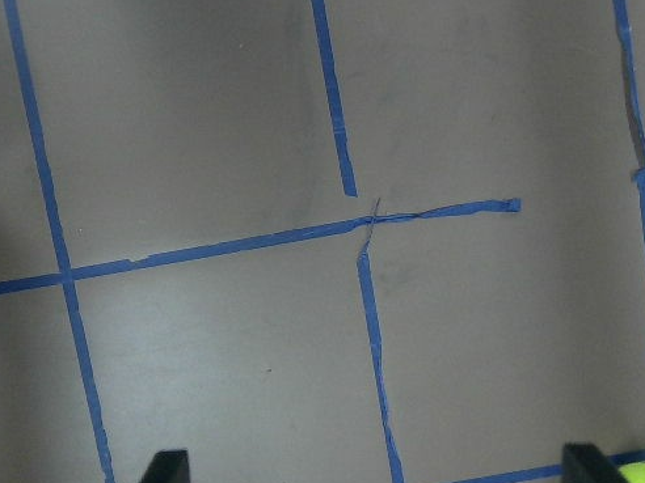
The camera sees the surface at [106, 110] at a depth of 49.2 cm.
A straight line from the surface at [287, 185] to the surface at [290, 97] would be 7.1 cm long.
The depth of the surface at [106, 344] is 51.1 cm.
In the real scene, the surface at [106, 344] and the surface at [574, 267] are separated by 39.6 cm, point to point.
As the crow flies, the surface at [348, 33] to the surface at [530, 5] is 14.7 cm.
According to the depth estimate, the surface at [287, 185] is 49.8 cm from the camera.
